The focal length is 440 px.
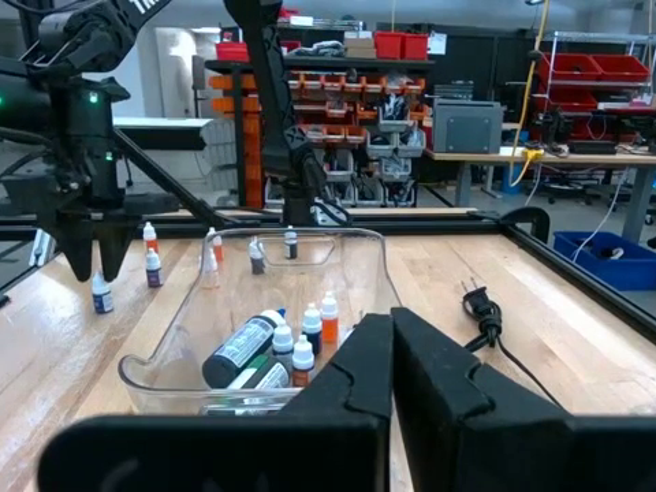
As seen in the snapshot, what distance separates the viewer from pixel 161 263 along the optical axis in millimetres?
623

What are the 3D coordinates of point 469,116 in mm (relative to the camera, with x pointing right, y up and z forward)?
(714, 651, 2200)

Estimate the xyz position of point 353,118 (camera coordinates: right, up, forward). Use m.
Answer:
(0.129, 0.641, 2.220)

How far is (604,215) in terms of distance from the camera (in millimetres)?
3350

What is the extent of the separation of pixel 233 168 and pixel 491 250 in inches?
86.10

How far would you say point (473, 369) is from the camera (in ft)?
0.231

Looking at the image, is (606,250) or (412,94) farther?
(606,250)

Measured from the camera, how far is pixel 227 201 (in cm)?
273.5

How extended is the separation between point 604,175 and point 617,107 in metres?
0.570

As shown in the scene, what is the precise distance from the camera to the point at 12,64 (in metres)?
0.405

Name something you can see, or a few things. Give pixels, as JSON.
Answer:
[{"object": "tub", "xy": [304, 280]}]

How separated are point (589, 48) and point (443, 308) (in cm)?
432.5

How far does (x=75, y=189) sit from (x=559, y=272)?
1.940 feet

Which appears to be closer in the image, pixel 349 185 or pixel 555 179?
pixel 349 185

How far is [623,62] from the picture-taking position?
3.417 m

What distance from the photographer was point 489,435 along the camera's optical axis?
50 mm

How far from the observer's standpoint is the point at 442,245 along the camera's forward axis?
70.4cm

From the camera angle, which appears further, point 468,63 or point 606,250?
point 468,63
